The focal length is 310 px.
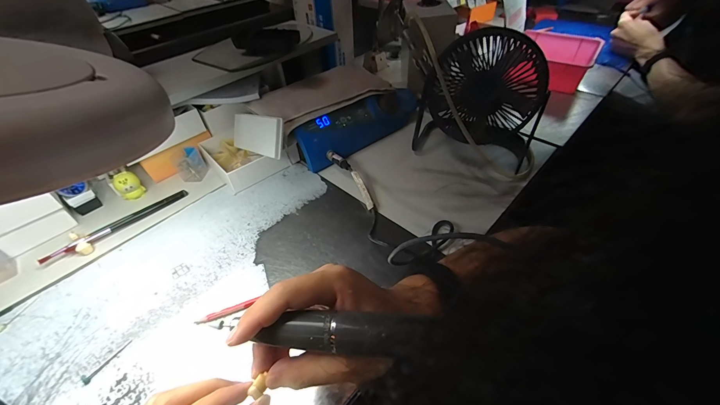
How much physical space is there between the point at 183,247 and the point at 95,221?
177mm

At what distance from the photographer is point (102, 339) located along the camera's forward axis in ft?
1.10

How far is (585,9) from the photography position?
3.616 feet

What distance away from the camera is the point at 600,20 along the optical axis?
1006 mm

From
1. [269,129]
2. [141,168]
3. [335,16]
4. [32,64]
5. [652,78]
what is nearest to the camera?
[32,64]

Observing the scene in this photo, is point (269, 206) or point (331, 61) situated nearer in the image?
point (269, 206)

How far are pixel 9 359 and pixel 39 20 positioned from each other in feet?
1.38

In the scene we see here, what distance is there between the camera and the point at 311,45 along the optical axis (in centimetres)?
59.8

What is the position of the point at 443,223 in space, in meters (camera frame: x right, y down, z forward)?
(0.114, 0.029, 0.423)

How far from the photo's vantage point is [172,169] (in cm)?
52.5

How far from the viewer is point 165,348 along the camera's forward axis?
1.068ft

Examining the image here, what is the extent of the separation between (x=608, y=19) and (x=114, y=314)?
4.672ft

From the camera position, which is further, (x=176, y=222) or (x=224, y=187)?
(x=224, y=187)

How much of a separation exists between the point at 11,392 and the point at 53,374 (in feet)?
0.12

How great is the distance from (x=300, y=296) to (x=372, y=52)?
0.70 meters

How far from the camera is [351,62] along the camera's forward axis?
2.442ft

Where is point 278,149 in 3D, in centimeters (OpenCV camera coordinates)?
(-12.0, -7.9, 45.6)

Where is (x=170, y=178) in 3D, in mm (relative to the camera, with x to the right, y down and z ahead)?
(-325, -41, 527)

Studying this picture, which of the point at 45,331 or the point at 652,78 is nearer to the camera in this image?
the point at 45,331

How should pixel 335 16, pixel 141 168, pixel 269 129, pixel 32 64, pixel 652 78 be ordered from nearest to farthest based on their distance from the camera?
pixel 32 64 < pixel 269 129 < pixel 141 168 < pixel 335 16 < pixel 652 78

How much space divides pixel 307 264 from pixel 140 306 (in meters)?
0.20

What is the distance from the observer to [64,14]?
1.383 feet

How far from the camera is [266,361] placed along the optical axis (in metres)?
0.22
